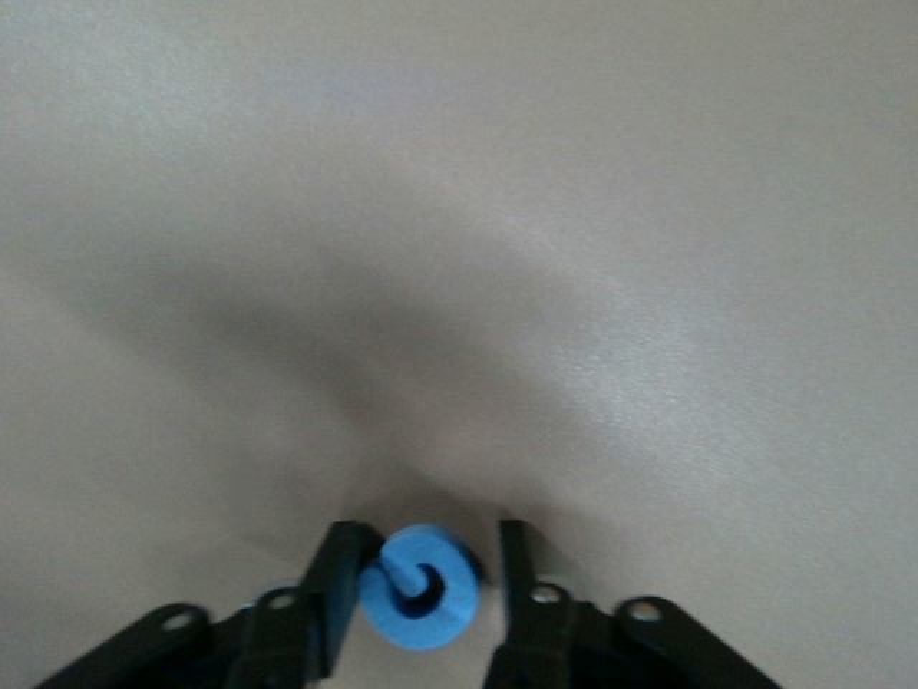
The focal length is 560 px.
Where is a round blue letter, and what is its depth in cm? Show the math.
Location: (419, 586)
Edges: (386, 637), (457, 540)
Size in pixels = sqrt((457 - 386)**2 + (637 - 540)**2) = 120 px
True size ~ 3.1 cm
Depth = focal length * true size / size in pixels = 560 * 3.1 / 120 = 14.5 cm
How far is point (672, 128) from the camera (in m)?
0.144
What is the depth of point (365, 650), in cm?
15.1
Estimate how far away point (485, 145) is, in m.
0.146
